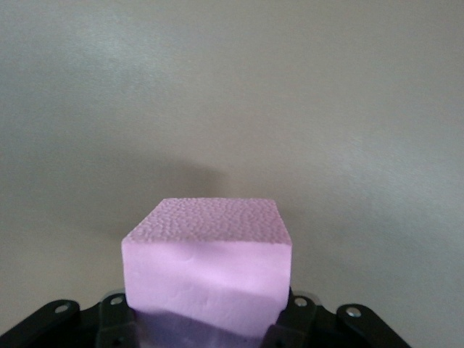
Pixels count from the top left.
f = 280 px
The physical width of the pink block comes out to 60 mm.
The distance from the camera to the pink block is 101 mm.
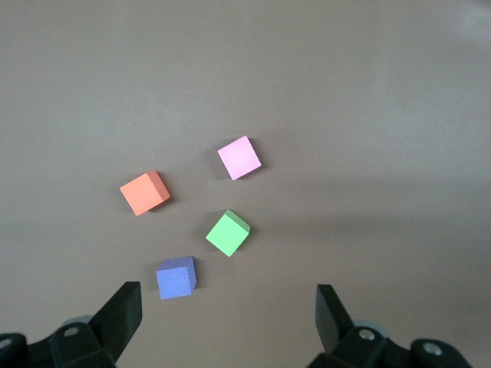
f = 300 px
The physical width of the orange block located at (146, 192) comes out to 75 mm.
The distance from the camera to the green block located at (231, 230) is 567 mm.
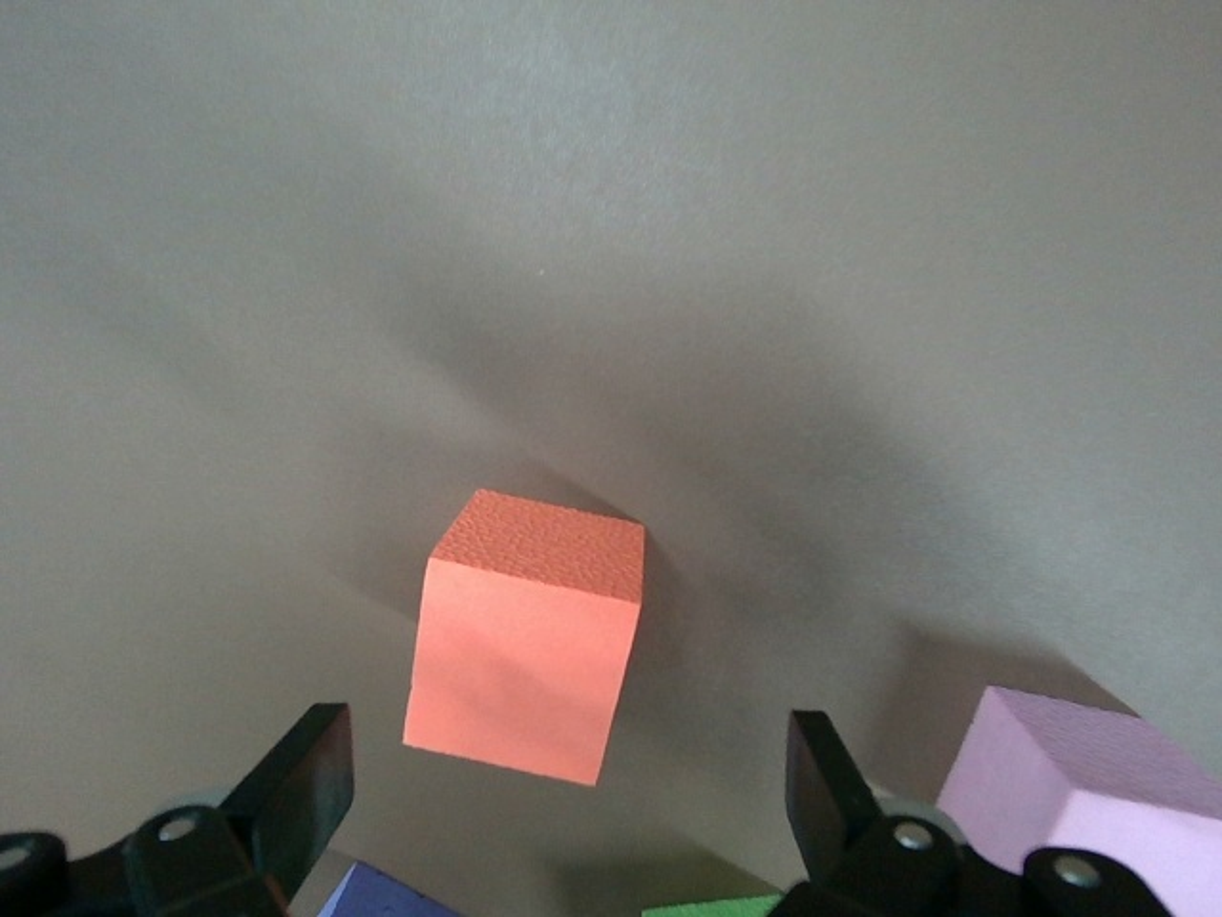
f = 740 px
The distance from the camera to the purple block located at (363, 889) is 301 mm.
